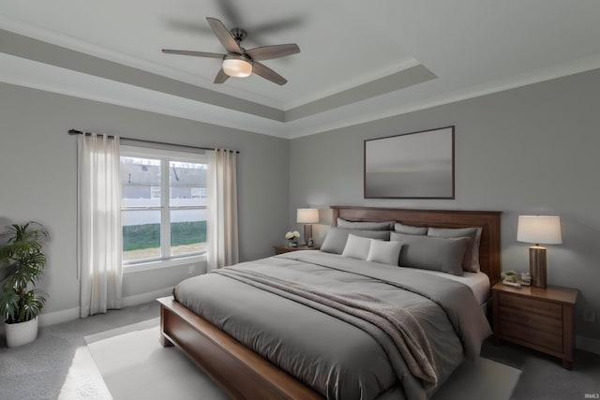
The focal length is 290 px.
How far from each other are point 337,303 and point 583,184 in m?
2.59

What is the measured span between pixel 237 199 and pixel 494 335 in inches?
147

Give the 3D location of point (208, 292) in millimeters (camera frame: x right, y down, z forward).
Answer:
(-759, 771, 2438)

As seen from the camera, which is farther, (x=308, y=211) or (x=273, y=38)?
(x=308, y=211)

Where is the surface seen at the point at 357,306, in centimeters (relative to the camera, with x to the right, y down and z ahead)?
(38, 70, 193)

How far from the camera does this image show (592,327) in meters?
2.66

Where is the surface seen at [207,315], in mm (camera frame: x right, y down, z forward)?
(-721, 901, 2293)

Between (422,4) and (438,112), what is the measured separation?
1.92 m

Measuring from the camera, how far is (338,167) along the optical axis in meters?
4.72

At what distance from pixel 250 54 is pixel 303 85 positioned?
155cm

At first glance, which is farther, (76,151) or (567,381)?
(76,151)

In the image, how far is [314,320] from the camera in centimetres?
180

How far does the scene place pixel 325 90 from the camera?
160 inches

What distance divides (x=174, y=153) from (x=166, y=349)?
252 centimetres

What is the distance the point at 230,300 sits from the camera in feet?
7.33

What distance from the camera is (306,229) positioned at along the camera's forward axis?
4.94 meters

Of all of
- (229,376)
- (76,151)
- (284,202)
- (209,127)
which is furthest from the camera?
(284,202)

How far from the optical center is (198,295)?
249cm

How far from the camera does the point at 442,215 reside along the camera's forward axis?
3.53 m

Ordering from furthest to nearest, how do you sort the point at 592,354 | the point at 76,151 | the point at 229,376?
the point at 76,151, the point at 592,354, the point at 229,376

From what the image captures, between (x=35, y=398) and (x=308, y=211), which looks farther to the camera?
(x=308, y=211)

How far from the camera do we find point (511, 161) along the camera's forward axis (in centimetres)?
310

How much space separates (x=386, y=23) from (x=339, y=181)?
2735mm
